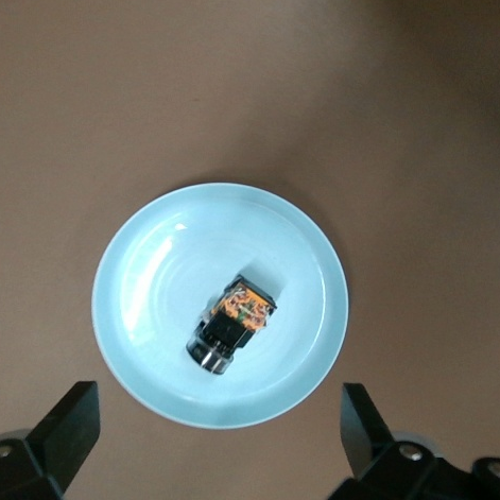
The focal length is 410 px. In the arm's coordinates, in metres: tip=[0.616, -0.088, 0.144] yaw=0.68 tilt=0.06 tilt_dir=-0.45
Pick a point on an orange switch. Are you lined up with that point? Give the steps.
Orange switch: at (231, 326)
Where the gripper would land: (227, 315)
Error right in the picture: about 0.003 m
Error up in the picture: about -0.009 m
Picture right, in the arm's axes = (cos(yaw), sin(yaw)) = (cos(0.68), sin(0.68)) = (0.778, 0.629)
Picture up, in the arm's axes = (-sin(yaw), cos(yaw)) = (-0.629, 0.778)
Move = error right * picture right + error up * picture up = 0.003 * (0.778, 0.629) + (-0.009) * (-0.629, 0.778) = (0.008, -0.005) m
Target = tip + move = (0.616, -0.088) + (0.008, -0.005) = (0.624, -0.093) m
Distance to move = sqrt(0.008^2 + (-0.005)^2) = 0.009 m
Lined up (within 0.02 m)? 0.009 < 0.02, so yes
